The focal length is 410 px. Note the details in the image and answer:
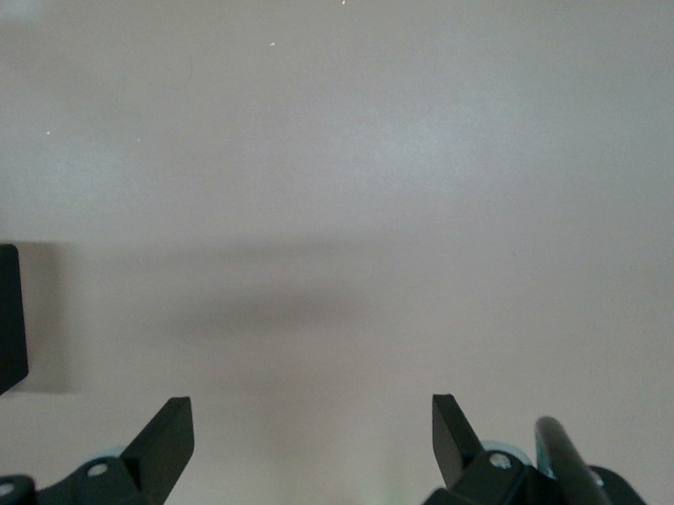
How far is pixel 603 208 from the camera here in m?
0.59

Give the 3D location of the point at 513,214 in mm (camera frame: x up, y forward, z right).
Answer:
(59, 596, 255)

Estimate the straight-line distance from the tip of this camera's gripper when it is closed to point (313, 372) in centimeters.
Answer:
49.9

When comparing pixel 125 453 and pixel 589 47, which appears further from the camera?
pixel 589 47

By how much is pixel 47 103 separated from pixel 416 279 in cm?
61.2

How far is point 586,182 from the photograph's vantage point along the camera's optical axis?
58.4 cm

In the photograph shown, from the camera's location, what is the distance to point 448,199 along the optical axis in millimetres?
597

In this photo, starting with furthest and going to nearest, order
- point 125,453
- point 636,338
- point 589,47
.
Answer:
point 636,338 > point 589,47 > point 125,453

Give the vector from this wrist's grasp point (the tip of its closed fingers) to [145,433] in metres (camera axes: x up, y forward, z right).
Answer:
(0.003, -0.036, -0.051)

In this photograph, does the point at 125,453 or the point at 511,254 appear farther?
the point at 511,254

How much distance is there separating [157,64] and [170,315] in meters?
0.38

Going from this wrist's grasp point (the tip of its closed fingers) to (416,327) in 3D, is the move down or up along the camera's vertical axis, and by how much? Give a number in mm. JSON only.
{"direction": "down", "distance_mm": 54}

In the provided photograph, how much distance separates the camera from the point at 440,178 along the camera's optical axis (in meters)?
0.59

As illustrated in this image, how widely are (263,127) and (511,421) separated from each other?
23.35 inches

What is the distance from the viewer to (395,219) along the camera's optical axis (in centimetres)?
60.5

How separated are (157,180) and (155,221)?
6.2 centimetres

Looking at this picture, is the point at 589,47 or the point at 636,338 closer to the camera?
the point at 589,47

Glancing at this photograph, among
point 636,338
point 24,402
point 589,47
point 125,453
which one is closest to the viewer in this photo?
point 125,453

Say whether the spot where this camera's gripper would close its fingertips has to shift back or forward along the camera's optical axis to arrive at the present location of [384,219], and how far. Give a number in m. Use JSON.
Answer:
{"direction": "forward", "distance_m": 0.442}

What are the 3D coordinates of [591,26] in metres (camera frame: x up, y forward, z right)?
(0.312, 0.553, 0.345)

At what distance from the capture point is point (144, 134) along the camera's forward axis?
23.76 inches

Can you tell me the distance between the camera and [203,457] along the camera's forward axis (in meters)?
0.68

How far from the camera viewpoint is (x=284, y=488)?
67.7 cm

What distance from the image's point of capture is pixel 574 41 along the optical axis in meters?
0.56

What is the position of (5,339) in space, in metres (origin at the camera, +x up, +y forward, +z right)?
(-0.129, 0.612, -0.506)

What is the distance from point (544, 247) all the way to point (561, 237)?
28 mm

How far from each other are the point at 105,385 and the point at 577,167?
807 millimetres
